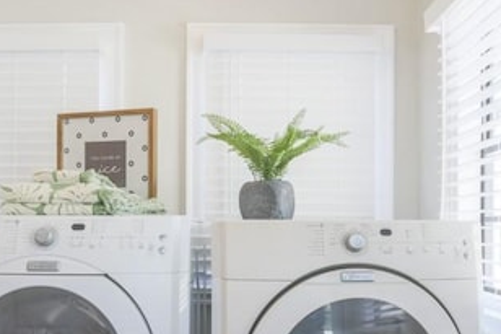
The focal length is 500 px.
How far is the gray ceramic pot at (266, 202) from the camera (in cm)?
149.5
